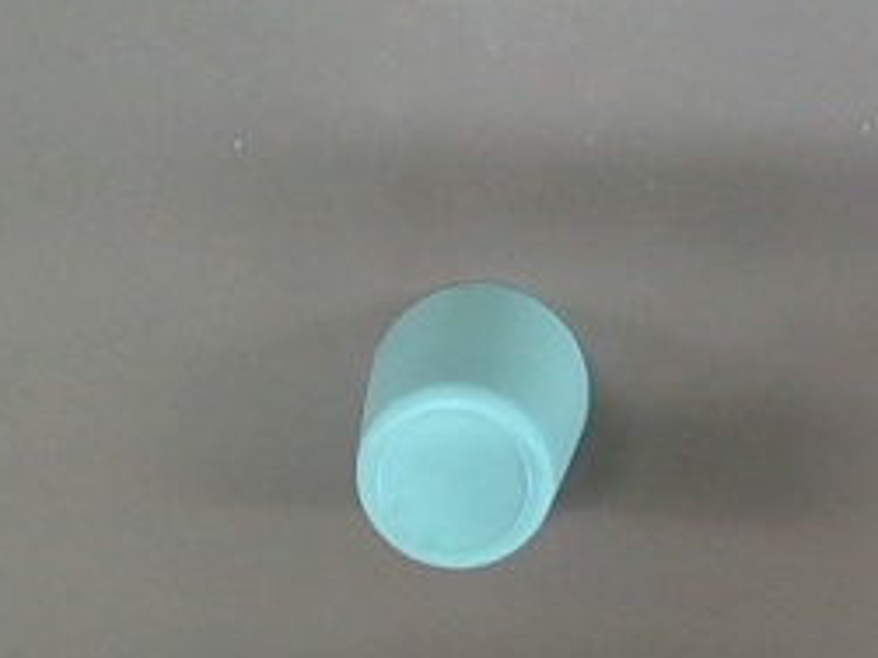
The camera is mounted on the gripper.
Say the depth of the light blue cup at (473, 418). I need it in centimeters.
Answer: Roughly 37.8 cm
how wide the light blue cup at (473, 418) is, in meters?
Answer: Roughly 0.063 m
